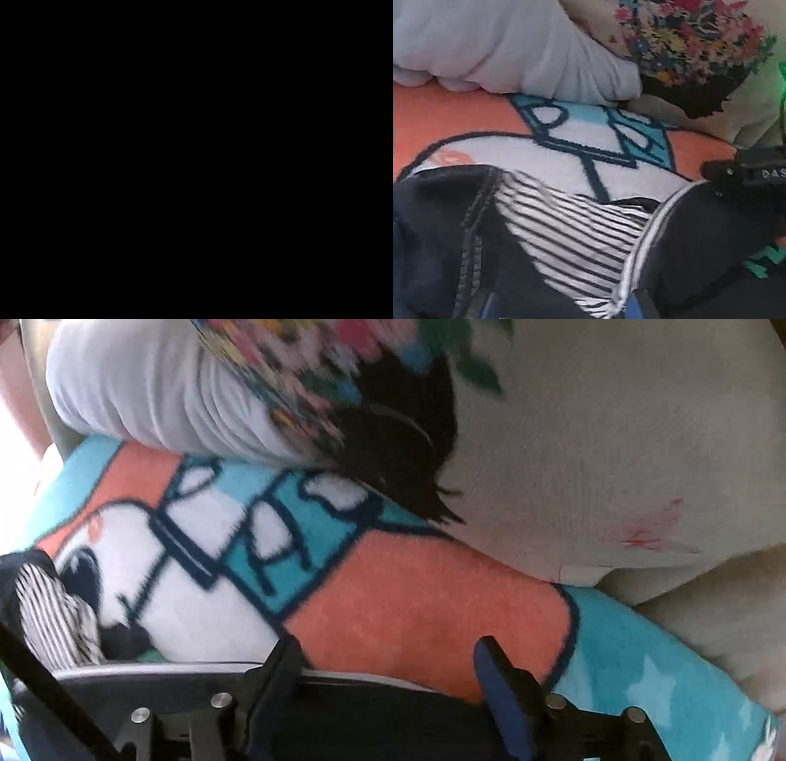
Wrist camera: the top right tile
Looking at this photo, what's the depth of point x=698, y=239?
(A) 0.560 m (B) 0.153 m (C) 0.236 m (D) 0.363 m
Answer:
(C) 0.236 m
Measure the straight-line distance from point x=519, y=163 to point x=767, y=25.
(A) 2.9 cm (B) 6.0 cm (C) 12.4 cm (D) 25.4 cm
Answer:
(D) 25.4 cm
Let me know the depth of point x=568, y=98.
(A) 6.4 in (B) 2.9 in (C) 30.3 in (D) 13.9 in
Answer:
(D) 13.9 in
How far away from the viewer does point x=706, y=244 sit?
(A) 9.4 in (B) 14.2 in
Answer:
(A) 9.4 in
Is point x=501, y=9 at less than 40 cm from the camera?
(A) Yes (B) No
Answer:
(A) Yes
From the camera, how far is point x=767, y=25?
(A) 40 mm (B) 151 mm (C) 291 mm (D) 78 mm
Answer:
(C) 291 mm
